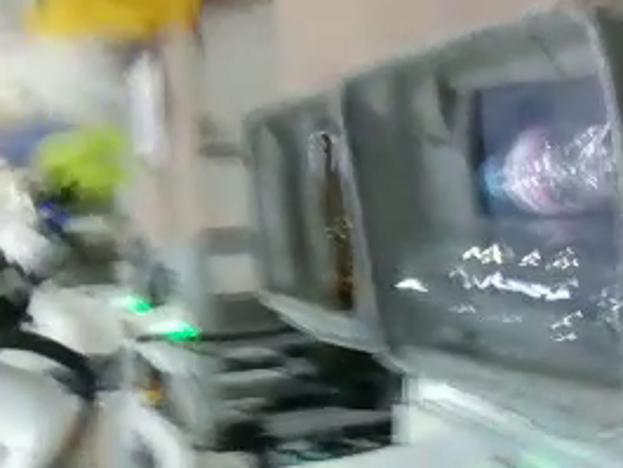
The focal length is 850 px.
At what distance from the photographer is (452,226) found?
0.638 metres

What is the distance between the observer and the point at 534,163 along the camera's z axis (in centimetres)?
49.2

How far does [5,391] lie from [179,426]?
61.35 inches

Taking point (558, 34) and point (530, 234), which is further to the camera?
point (530, 234)

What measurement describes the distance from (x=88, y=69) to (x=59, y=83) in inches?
8.26

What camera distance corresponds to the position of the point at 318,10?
94.2cm

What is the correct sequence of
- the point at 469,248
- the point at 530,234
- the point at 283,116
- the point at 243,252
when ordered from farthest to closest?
the point at 243,252, the point at 283,116, the point at 469,248, the point at 530,234

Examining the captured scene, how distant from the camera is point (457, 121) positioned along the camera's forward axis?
64.1 cm

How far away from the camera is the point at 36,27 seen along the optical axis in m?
2.492

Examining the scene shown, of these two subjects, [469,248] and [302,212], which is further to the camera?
[302,212]

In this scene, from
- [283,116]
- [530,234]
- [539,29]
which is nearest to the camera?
[539,29]

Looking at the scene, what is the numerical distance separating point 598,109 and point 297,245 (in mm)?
520

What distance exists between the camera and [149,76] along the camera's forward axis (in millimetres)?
2588

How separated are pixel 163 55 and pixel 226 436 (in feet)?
3.590

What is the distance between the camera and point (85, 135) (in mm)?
5620

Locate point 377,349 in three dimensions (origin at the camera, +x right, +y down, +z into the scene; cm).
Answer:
(5.0, 8.6, 64.3)

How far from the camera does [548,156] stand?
48.1 centimetres

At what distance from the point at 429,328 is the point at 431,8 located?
280mm

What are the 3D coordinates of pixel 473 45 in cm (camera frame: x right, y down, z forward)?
(9.7, -11.5, 50.5)

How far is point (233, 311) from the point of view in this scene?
2364mm

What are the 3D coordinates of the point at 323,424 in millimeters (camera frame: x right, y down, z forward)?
(35, 543, 2413)

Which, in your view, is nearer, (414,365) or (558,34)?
(558,34)

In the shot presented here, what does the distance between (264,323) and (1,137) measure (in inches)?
150.09
